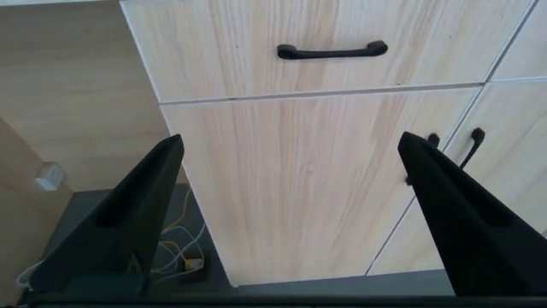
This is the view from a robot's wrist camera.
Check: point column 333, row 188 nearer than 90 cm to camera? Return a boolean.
True
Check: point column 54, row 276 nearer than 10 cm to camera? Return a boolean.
True
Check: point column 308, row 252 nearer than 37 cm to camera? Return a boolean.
False
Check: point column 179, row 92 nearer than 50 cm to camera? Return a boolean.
True
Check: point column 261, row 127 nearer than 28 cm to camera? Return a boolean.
False
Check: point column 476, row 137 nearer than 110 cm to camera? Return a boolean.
True
